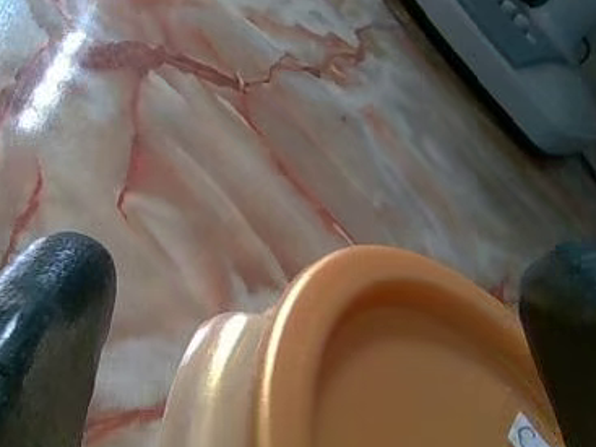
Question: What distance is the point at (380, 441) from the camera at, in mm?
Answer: About 123 mm from the camera.

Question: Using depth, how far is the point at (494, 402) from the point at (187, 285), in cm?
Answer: About 8.8 cm, straight-line.

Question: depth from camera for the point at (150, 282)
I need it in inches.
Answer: I'd say 7.1 in.

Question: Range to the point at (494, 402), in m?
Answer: The camera is 0.160 m from the point at (494, 402).

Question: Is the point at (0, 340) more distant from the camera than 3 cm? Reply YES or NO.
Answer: YES

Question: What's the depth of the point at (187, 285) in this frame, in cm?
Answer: It's 18.9 cm away.

